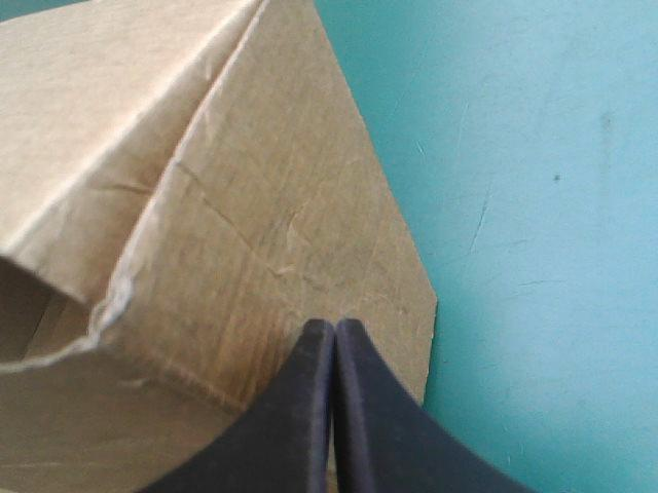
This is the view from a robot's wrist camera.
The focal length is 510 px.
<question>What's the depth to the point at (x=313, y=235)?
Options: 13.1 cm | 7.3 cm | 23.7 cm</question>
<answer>13.1 cm</answer>
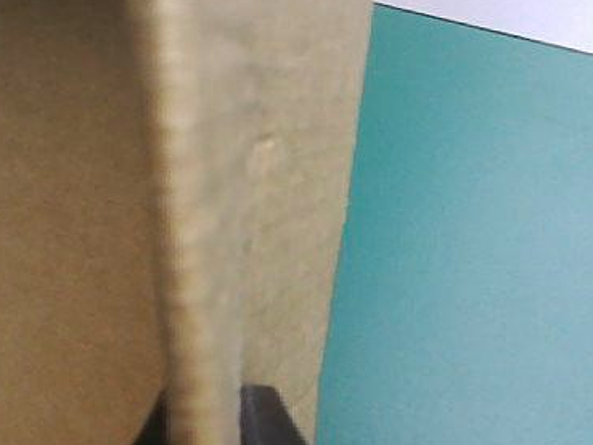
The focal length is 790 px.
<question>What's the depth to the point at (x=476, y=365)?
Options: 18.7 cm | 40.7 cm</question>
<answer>40.7 cm</answer>
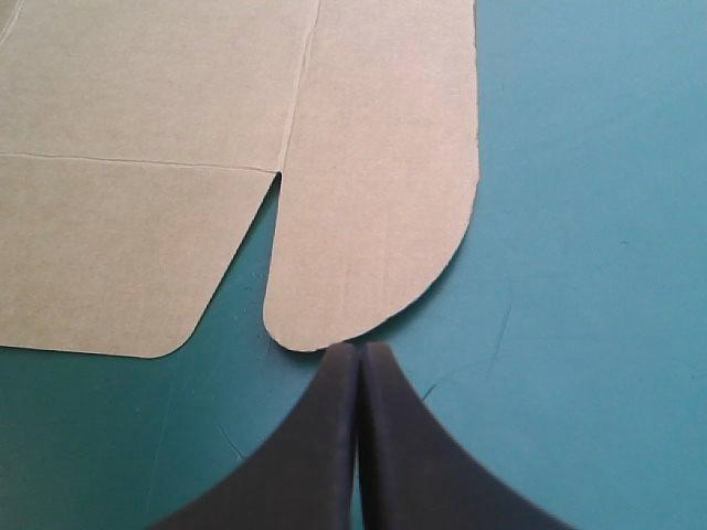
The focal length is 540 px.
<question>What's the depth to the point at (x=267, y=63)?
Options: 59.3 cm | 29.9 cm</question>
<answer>29.9 cm</answer>
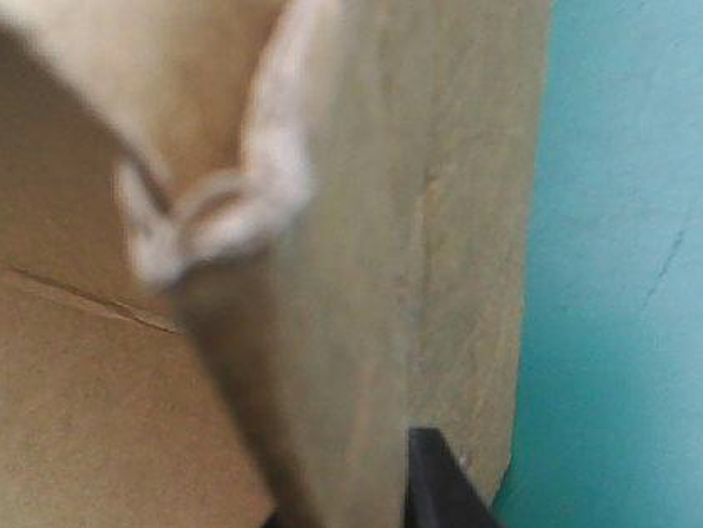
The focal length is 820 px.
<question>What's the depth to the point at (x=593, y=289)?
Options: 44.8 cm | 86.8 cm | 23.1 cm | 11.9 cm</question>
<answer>23.1 cm</answer>
